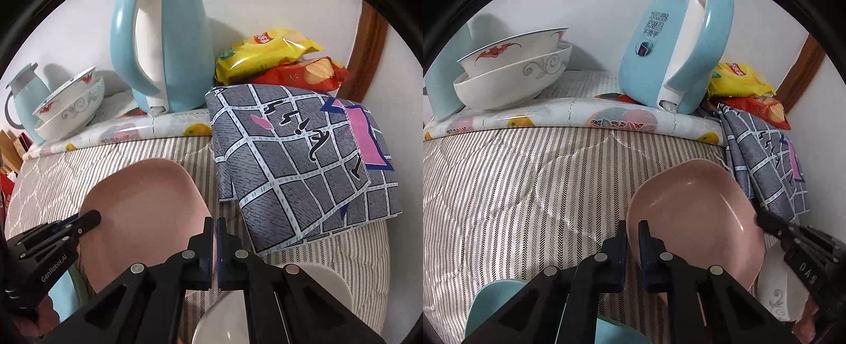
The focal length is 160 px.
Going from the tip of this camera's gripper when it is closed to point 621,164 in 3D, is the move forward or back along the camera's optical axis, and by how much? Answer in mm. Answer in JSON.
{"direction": "forward", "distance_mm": 36}

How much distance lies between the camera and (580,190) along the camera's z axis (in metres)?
0.142

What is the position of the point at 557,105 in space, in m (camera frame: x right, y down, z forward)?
(-0.084, -0.088, 0.154)

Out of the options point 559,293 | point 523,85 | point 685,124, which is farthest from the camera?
point 685,124

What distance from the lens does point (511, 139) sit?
14.9 cm

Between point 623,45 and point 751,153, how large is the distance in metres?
0.296

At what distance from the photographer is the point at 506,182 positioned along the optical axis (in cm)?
12.6

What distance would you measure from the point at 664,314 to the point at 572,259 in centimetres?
9.2

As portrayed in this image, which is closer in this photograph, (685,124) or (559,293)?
(559,293)

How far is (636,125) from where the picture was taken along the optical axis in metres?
0.177

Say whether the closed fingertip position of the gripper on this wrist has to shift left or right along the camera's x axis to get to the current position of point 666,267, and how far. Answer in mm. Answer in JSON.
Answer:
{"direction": "right", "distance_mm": 17}

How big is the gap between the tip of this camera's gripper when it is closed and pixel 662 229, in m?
0.030

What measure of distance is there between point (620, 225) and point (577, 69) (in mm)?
314

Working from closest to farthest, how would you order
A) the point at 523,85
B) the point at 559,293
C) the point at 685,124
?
the point at 559,293 → the point at 523,85 → the point at 685,124

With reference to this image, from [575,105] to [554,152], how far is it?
0.058 m

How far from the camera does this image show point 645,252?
0.084 metres

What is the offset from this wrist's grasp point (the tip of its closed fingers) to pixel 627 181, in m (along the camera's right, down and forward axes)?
(-0.005, -0.037, 0.028)

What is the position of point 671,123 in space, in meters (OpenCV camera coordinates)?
(0.048, -0.072, 0.181)

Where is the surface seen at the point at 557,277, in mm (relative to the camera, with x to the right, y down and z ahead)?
(-35, 43, 61)

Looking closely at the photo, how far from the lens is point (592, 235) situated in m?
0.127

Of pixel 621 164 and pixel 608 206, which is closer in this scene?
pixel 608 206

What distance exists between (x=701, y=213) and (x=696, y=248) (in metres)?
0.036

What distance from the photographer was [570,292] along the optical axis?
0.052m

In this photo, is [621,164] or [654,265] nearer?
[654,265]

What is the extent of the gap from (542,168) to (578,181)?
0.041 meters

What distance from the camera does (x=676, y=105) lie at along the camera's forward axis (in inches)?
7.78

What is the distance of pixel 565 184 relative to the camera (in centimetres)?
14.2
